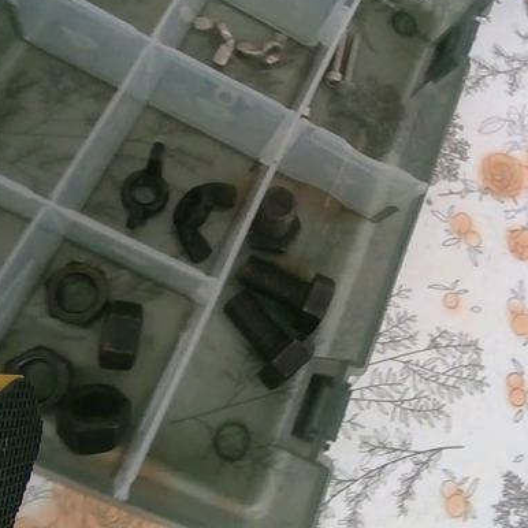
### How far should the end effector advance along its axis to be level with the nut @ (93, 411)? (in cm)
7.9

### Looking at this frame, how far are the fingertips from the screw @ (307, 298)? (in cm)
13.6

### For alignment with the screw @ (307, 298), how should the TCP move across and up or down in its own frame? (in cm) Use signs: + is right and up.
[0.8, -6.4]

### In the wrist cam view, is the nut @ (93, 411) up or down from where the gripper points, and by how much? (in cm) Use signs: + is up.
-8.8

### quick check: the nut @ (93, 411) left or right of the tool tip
left

